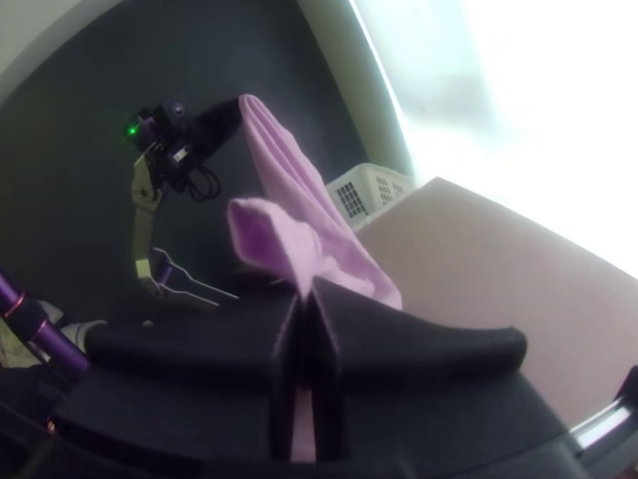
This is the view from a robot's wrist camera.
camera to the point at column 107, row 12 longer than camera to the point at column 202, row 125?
Yes.

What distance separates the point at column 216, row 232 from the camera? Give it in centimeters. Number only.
176.3

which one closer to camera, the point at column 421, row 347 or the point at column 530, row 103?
point at column 421, row 347

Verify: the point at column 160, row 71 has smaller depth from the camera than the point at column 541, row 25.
No.

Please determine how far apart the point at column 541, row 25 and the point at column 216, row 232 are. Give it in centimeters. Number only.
177.4

